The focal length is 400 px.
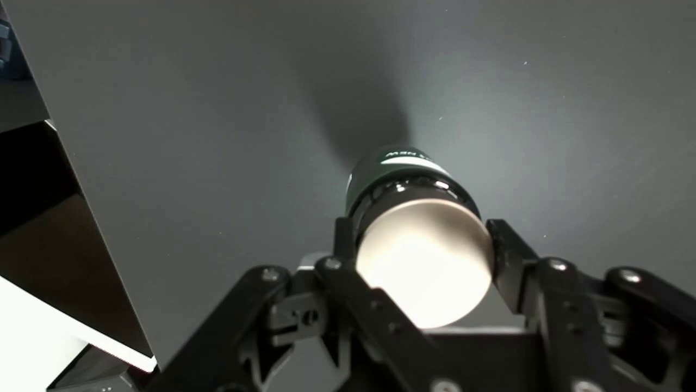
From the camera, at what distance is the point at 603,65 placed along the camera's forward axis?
291mm

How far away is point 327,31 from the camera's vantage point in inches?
11.57

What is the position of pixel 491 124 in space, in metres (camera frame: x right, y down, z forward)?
(0.110, -0.057, 0.312)

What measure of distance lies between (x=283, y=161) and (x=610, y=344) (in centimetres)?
26.4

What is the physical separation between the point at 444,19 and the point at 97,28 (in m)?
0.26

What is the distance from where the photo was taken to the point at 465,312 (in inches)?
6.20

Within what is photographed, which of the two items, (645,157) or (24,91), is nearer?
(645,157)

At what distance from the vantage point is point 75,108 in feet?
1.07

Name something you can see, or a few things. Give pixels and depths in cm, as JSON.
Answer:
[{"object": "table", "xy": [217, 164], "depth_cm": 33.8}, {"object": "capped bottle", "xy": [419, 233], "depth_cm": 15.2}]

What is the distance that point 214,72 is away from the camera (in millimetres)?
310

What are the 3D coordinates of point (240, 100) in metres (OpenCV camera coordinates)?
(-0.088, -0.077, 0.317)

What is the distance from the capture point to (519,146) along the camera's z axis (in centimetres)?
31.6

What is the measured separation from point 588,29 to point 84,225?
1043 mm

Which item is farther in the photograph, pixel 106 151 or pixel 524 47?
pixel 106 151

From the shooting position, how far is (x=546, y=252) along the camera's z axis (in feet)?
1.15

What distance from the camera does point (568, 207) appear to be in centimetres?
33.3

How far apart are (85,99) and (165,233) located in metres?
0.13

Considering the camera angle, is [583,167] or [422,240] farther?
[583,167]
